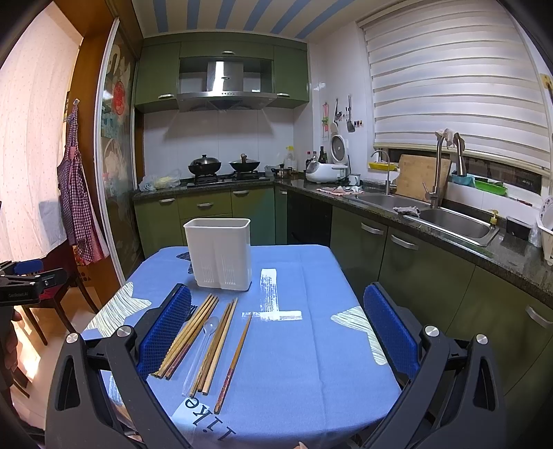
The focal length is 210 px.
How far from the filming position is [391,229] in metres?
0.755

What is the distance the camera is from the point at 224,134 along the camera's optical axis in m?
2.131

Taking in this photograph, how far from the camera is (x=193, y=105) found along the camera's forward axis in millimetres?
1747

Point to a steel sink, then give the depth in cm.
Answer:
(449, 215), 77.9 cm

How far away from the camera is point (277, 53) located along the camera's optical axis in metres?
1.661

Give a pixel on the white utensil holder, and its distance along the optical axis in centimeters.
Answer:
[219,254], 44.9 centimeters

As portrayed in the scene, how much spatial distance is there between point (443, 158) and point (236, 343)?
1433 mm

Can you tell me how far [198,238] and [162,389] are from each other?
0.315 m

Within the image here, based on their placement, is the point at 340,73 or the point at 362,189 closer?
the point at 362,189

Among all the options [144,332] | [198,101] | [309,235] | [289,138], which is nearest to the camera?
[144,332]

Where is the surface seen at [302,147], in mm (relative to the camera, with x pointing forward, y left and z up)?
(2247, -311, 892)

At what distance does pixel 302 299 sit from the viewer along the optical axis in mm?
445

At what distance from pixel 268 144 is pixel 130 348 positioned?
2498 mm

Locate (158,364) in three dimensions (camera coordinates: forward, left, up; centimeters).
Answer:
(6.6, 4.9, -5.8)

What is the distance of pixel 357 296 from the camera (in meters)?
1.010

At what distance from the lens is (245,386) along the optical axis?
0.796 feet

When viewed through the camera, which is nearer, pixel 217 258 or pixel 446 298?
pixel 217 258

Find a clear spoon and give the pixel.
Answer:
[202, 349]

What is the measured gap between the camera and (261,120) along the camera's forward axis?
7.298ft

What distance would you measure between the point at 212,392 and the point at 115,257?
1.256 m
